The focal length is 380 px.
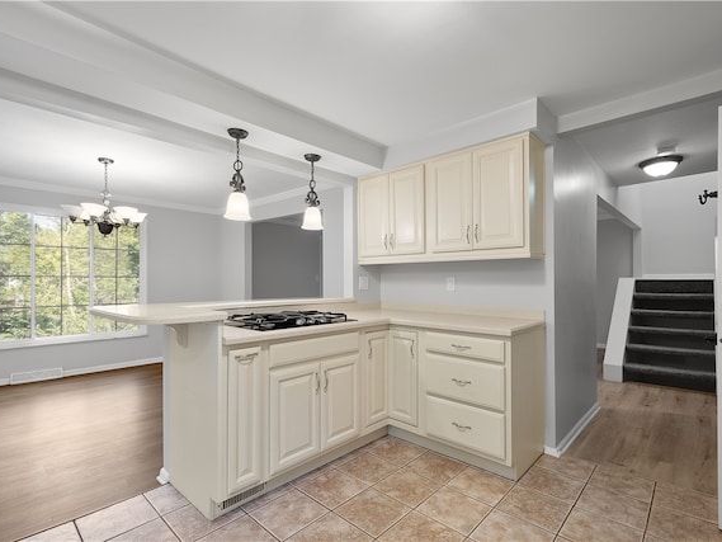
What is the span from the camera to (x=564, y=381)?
2.74 meters

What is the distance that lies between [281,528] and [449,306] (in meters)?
2.00

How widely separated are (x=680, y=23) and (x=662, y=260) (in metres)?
6.12

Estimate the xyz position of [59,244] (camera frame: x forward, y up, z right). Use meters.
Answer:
(4.99, 0.35, -3.93)

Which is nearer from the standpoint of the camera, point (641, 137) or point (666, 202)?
point (641, 137)

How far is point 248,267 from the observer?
602 centimetres

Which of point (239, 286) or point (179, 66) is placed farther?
point (239, 286)

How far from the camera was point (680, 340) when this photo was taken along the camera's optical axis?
460cm

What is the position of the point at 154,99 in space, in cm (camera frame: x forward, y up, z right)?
(199, 90, -108)

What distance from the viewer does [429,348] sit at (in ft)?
8.39

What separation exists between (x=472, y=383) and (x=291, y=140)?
1983mm

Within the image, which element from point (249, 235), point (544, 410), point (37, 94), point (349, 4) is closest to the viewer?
point (349, 4)

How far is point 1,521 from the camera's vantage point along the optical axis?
196 cm

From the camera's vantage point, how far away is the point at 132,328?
5.57 meters

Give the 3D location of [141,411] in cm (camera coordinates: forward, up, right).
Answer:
(359, -133, -206)

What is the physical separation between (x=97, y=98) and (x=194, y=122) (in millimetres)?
481

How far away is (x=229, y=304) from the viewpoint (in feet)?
8.83

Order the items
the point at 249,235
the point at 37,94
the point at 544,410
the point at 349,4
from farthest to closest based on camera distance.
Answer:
the point at 249,235 → the point at 544,410 → the point at 37,94 → the point at 349,4

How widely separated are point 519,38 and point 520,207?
101cm

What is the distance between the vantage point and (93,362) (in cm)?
513

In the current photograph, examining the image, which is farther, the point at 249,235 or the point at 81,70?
the point at 249,235

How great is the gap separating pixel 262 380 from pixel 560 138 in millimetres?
2607

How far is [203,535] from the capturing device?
1.82 m
